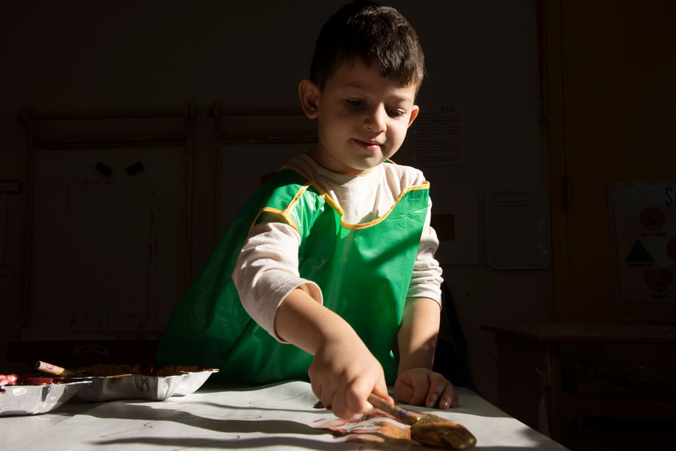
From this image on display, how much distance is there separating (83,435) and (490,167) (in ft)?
5.63

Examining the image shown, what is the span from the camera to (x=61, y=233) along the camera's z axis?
6.31ft

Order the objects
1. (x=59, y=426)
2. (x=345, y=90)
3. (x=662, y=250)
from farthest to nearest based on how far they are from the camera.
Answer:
(x=662, y=250)
(x=345, y=90)
(x=59, y=426)

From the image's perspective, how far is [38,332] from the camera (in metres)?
1.84

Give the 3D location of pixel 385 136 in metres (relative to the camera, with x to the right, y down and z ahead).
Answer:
(0.06, -0.11, 0.69)

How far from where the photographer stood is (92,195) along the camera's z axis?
1938 millimetres

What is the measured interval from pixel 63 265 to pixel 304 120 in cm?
98

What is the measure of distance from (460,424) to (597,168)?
5.53 feet

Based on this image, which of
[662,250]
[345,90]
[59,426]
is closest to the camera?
[59,426]

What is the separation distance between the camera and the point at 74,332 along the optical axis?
1.87 metres

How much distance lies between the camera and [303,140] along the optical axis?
1.93 m

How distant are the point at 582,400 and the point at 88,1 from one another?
6.82 feet

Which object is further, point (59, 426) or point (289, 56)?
point (289, 56)

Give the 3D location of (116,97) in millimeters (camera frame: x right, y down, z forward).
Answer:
(-803, -462, 1984)

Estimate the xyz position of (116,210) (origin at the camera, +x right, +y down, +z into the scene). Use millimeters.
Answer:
(-783, -52, 1935)

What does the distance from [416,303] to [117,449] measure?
476 millimetres

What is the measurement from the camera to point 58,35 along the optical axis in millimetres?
2018

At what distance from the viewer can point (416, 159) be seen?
6.37ft

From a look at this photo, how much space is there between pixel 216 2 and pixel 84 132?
2.20 feet

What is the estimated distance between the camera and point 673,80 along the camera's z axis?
1916 mm

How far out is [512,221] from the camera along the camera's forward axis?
6.24 ft

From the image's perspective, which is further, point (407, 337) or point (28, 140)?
point (28, 140)

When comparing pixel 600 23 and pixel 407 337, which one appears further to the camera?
pixel 600 23
